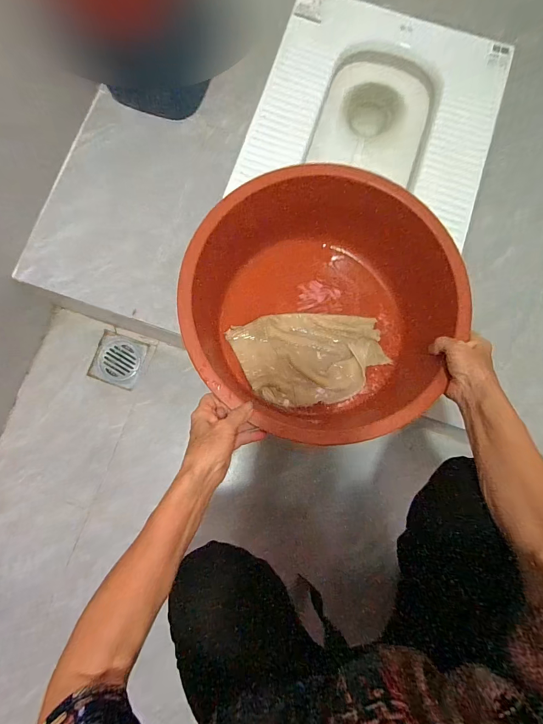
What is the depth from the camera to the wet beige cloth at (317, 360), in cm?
54.0
